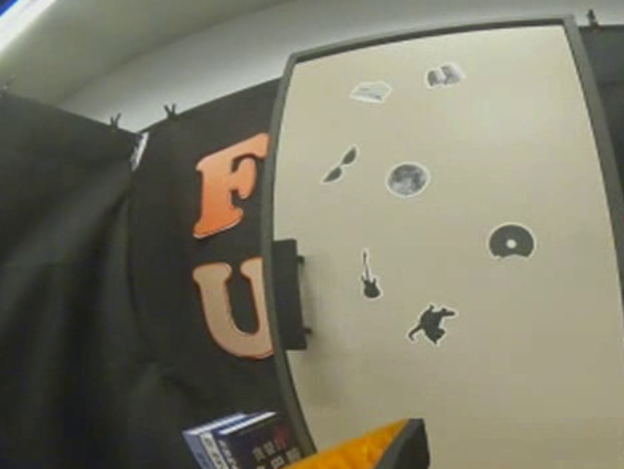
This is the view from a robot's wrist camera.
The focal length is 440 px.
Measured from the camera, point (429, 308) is 389 mm away.
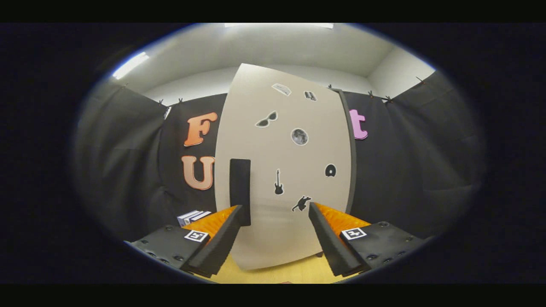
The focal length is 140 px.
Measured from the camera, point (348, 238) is 66 mm away.
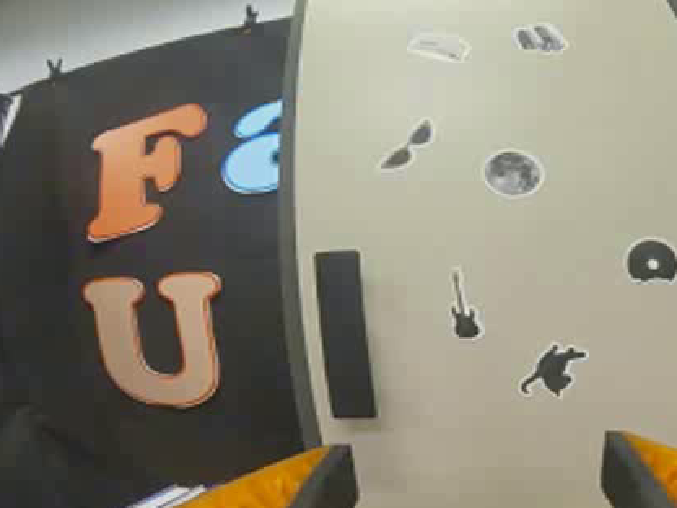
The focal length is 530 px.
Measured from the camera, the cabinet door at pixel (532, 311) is 357 mm away.
